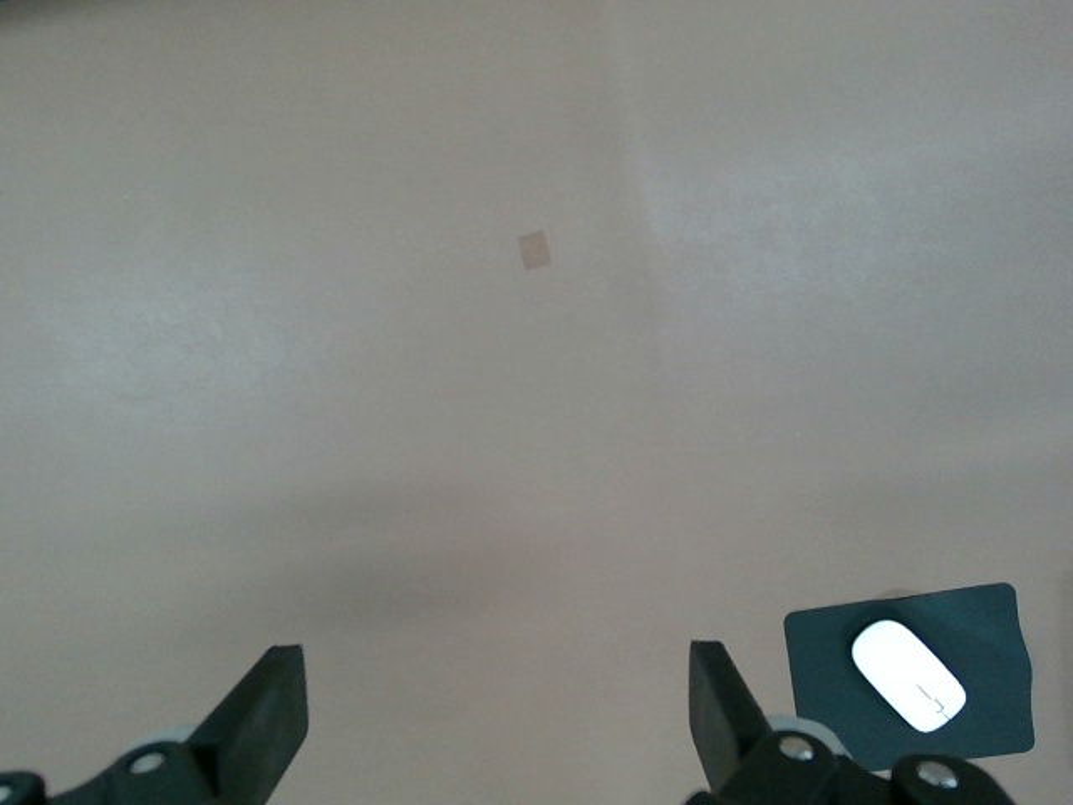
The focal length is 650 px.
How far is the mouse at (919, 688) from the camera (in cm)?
55.1
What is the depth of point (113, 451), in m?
0.600
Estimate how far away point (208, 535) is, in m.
0.604
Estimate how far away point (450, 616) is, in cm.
60.1
